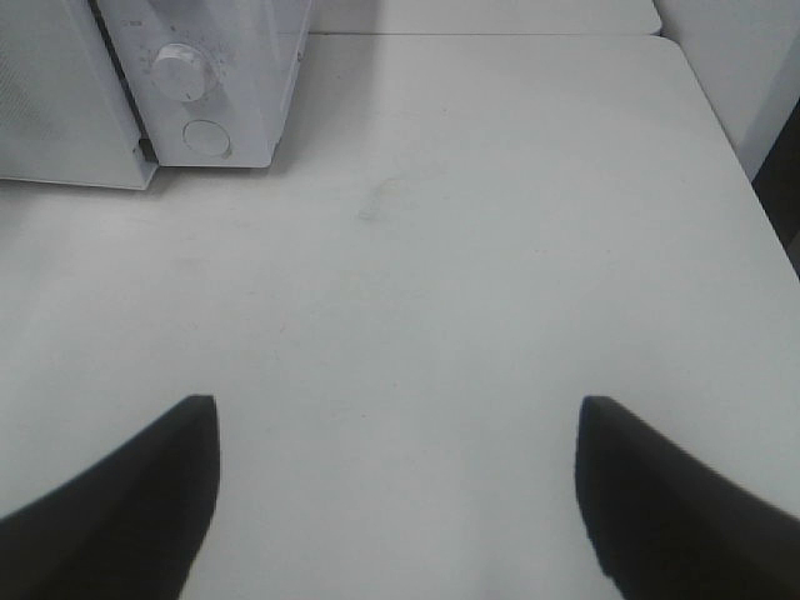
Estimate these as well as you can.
The microwave located at x=201, y=75 left of the gripper?
Options: No | Yes
Yes
wrist camera: gripper needs up or down to point at the microwave located at x=201, y=75?
Options: down | up
up
The microwave located at x=201, y=75 is how far from the camera?
Options: 20.4 cm | 43.6 cm | 9.6 cm
43.6 cm
